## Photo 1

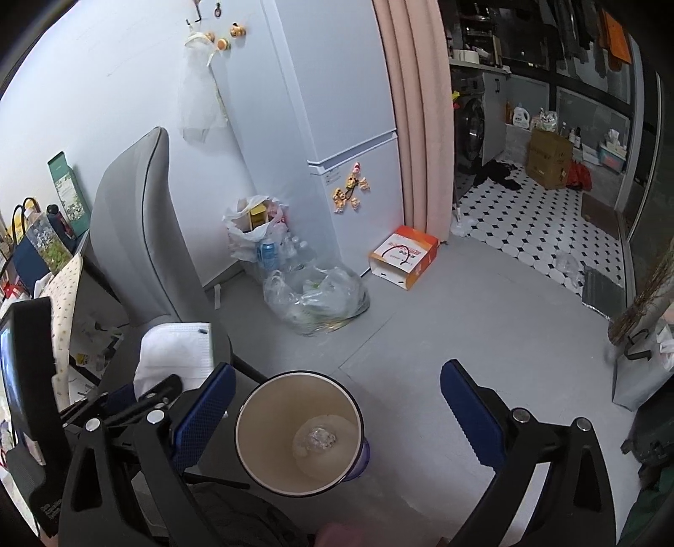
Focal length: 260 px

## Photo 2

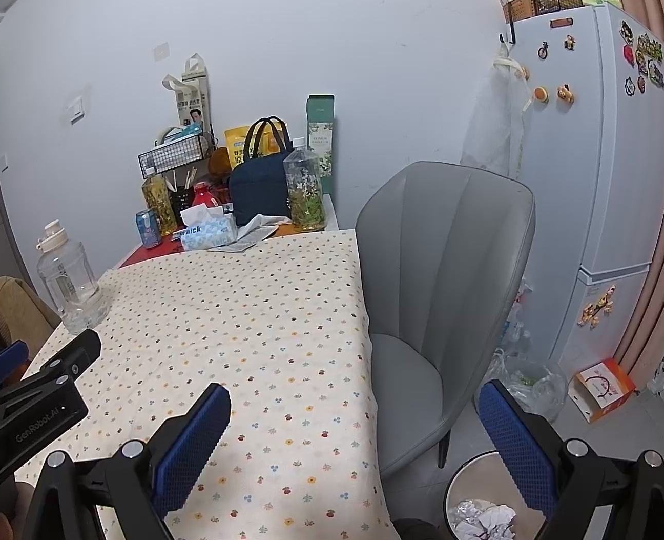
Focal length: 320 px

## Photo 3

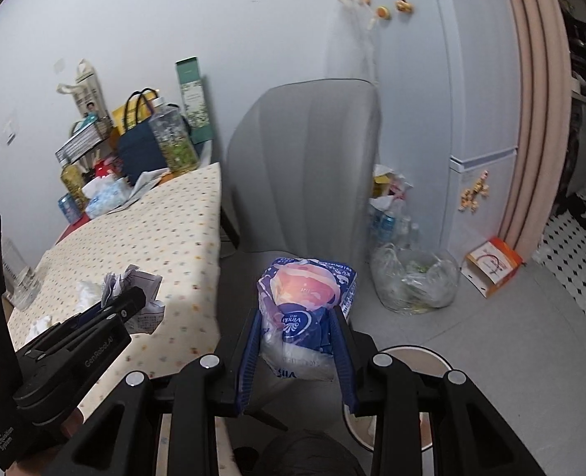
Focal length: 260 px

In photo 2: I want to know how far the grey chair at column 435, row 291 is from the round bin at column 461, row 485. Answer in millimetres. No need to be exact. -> 460
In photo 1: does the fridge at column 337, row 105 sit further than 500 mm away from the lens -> yes
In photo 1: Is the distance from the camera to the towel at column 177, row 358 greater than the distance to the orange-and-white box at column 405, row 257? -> no
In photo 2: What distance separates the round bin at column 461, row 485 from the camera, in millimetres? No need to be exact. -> 527
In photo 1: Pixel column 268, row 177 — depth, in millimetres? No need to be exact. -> 992
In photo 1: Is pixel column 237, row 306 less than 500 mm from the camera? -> no
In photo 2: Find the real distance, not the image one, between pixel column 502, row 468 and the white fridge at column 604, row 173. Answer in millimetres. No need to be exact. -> 823
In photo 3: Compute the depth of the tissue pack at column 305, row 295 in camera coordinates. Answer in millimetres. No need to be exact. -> 127
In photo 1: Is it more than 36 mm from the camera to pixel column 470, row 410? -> yes
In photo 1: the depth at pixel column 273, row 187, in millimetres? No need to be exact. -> 1023
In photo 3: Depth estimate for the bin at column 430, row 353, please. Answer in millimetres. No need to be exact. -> 436
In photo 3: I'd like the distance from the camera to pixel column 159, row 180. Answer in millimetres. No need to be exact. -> 660
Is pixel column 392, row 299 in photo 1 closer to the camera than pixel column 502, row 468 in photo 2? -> no
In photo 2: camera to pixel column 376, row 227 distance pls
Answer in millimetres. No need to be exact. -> 788
